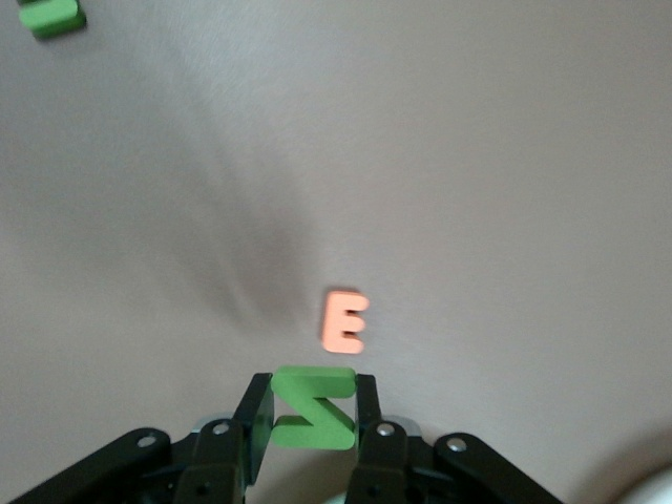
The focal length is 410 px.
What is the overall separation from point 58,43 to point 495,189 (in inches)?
8.89

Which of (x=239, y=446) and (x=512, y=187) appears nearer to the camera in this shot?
(x=239, y=446)

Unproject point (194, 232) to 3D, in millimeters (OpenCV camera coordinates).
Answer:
(-72, -12, 202)

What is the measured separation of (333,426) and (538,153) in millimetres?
185

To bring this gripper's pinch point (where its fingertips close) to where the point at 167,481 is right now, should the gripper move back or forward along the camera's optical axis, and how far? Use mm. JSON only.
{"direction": "back", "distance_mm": 59}

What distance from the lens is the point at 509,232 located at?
0.231 m

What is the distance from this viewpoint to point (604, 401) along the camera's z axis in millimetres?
258

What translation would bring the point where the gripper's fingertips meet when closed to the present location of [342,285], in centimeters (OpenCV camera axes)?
(1.2, -4.7, 5.4)

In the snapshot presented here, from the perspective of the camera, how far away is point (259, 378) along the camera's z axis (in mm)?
155

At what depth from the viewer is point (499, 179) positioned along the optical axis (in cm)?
22.6

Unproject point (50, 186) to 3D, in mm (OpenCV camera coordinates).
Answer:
(-135, -33, 188)

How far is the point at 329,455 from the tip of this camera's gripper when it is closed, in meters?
0.083

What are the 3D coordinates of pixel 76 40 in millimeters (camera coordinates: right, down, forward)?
(-119, -98, 183)

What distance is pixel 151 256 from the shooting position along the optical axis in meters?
0.200

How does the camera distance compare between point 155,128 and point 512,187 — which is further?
point 512,187

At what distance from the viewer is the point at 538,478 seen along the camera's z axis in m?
0.256

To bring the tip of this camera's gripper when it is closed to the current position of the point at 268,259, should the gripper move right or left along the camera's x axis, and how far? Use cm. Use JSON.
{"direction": "left", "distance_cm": 2.6}

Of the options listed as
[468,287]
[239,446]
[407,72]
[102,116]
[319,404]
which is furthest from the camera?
[468,287]

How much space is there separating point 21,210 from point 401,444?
0.196 metres

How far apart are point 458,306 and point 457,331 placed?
15 mm

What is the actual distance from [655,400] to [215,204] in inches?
11.86

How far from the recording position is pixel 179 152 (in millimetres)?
196

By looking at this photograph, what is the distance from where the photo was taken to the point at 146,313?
203 mm

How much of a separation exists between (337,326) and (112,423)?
0.126 metres

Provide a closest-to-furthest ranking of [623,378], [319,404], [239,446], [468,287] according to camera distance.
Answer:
[239,446]
[319,404]
[468,287]
[623,378]

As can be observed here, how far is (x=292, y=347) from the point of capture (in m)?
0.218

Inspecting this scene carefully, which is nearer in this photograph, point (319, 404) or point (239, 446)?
point (239, 446)
